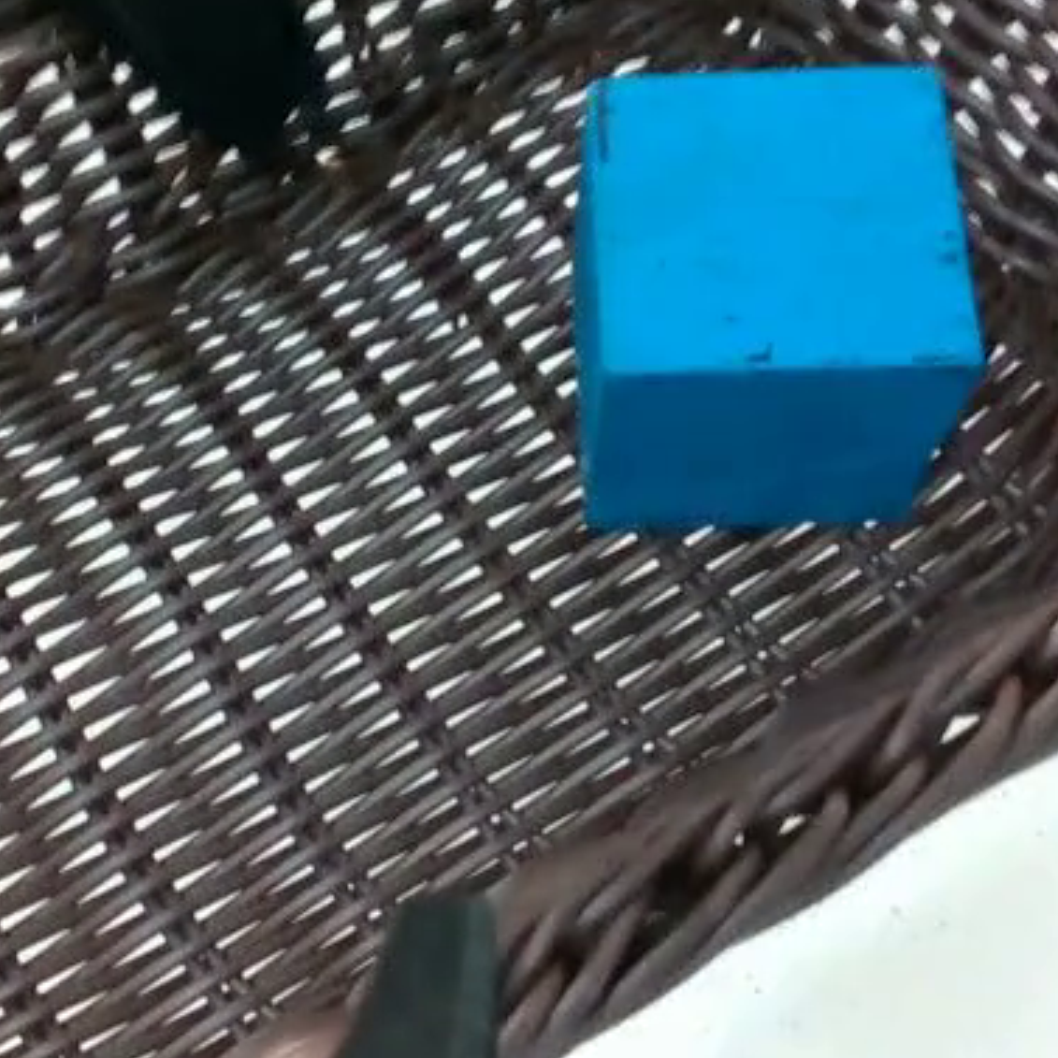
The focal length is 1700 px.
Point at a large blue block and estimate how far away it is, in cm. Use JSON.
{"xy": [775, 290], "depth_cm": 21.0}
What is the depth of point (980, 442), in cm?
28.8
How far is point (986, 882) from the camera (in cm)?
50.0
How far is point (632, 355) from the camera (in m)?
0.209
